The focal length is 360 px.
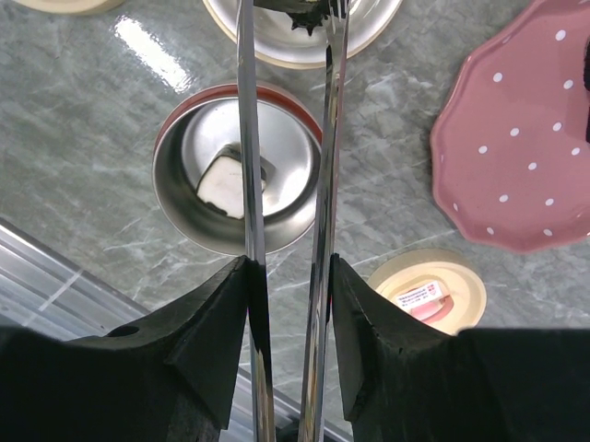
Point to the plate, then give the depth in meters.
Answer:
[517,157], 0.278 meters

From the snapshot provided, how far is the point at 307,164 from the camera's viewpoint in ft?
0.916

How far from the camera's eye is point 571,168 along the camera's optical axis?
0.935 feet

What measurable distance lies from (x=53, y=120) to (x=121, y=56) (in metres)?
0.071

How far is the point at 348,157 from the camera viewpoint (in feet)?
0.926

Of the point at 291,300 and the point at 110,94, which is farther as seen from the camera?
the point at 291,300

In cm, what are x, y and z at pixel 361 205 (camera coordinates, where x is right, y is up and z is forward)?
(5.0, 1.1, 30.3)

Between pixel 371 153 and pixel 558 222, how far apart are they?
0.175 meters

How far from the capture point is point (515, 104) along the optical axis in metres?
0.259

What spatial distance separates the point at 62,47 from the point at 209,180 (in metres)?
0.128

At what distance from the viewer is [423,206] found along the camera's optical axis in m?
0.306

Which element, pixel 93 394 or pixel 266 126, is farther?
pixel 266 126

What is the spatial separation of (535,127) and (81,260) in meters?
0.384

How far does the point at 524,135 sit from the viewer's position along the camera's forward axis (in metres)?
0.270

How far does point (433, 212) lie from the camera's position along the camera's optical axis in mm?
309

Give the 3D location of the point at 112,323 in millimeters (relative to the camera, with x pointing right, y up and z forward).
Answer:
(-185, -102, 352)

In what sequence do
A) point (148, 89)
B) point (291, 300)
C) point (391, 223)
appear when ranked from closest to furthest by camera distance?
point (148, 89), point (391, 223), point (291, 300)

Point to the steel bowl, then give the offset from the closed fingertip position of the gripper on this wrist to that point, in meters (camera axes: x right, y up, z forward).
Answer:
(175, 198), offset (-0.081, 0.033, 0.098)

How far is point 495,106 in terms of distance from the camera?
0.258 meters

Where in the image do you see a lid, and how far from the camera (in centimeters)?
(429, 290), 32.6 centimeters
